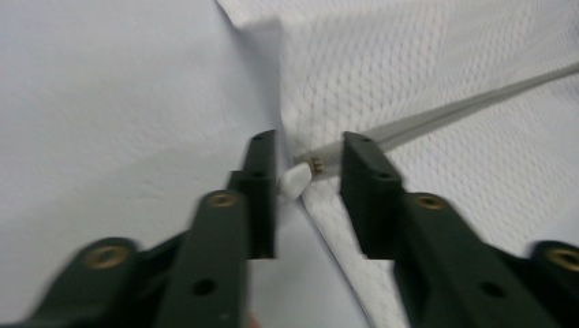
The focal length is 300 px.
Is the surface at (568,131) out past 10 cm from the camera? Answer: Yes.
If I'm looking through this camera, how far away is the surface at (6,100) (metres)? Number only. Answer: 0.108
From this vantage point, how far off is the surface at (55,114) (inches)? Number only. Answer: 4.4
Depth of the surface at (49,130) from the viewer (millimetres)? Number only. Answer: 110
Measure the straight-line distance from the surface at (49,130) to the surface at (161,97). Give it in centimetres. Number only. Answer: 4.3
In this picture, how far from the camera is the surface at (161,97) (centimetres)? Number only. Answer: 13.1
